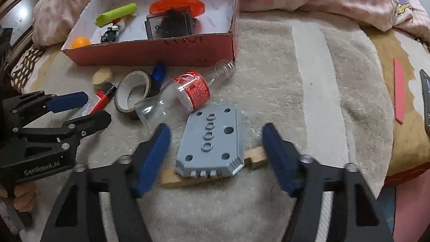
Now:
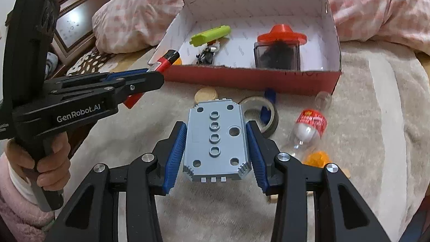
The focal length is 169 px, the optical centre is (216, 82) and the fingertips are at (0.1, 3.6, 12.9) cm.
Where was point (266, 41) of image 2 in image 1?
[158, 12]
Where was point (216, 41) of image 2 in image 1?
[121, 20]
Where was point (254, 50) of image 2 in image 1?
[145, 23]
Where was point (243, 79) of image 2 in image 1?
[133, 54]
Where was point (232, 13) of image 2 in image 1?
out of view
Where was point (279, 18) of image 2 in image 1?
out of view
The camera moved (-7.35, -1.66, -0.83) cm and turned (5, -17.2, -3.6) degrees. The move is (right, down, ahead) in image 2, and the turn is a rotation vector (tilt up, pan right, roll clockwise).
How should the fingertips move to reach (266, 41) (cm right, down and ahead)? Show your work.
Same point in image 1: (158, 12)
Lens distortion: too large to triangulate
Depth by eye ≈ 20.1 cm
Right of the camera ≈ 6.3 cm
Down from the camera ≈ -5.0 cm
Offset = (right, down, depth) - fingertips = (6.3, -5.0, 20.1) - (0.1, 3.6, 12.9) = (6.2, -8.6, 7.2) cm
Between the fingers? no
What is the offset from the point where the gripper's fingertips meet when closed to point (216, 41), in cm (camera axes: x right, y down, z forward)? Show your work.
Same point in image 1: (121, 20)
Lens distortion: too large to triangulate
Depth by eye ≈ 27.7 cm
Right of the camera = (x - centre x) × depth / focal length = (216 - 216) × 27.7 / 169 = 0.0 cm
Down from the camera = (y - centre y) × depth / focal length = (41 - 82) × 27.7 / 169 = -6.7 cm
Offset = (right, down, depth) - fingertips = (0.0, -6.7, 27.7) - (0.1, 3.6, 12.9) = (-0.1, -10.3, 14.8) cm
Between the fingers? no
